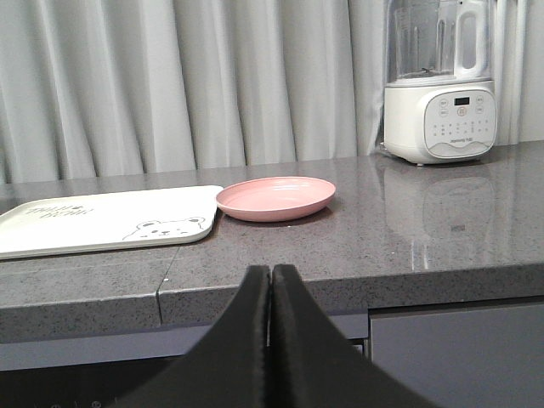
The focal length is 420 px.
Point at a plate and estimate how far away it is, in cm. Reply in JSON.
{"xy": [276, 198], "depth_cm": 72.9}
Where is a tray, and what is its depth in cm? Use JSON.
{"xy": [94, 219], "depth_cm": 69.8}
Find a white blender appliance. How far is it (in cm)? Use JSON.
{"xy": [438, 94], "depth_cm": 82.3}
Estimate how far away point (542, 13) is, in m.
0.984
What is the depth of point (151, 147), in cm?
106.3
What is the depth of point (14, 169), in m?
1.081
